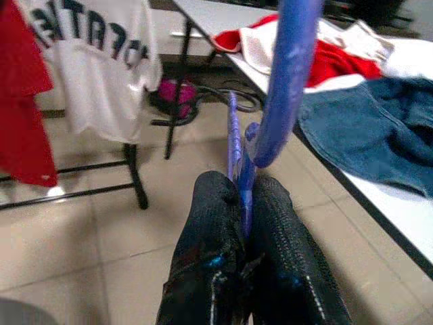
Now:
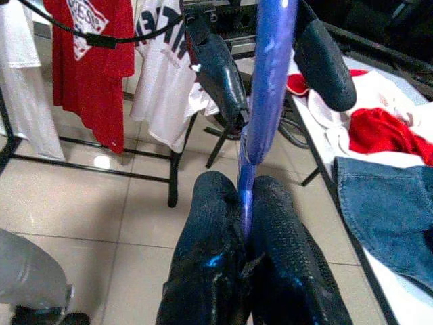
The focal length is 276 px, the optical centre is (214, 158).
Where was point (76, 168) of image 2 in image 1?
[26, 205]
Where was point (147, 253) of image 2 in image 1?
[135, 263]
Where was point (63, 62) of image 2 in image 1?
out of view
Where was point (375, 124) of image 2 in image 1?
hidden
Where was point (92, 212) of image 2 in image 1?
[62, 244]
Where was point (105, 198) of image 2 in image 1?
[71, 224]
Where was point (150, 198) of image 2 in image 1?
[119, 208]
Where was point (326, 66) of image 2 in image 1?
out of view
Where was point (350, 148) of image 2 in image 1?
hidden
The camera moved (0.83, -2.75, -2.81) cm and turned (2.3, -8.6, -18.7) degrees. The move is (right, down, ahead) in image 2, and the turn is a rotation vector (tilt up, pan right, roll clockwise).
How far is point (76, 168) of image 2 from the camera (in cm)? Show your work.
Same point in image 1: (26, 205)
Lens distortion: small
Without the rotation = (26, 205) rotated by (-2.3, 8.6, 18.7) degrees = (74, 160)
Parallax in y = 160 - 168 = -8 px, too small to triangulate
Depth by eye ≈ 102.5 cm
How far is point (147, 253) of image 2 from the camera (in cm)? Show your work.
Same point in image 1: (135, 263)
Lens distortion: small
Without the rotation = (135, 263) rotated by (-2.3, 8.6, 18.7) degrees = (147, 248)
Parallax in y = 248 - 253 = -5 px, too small to triangulate
Depth by eye ≈ 90.4 cm
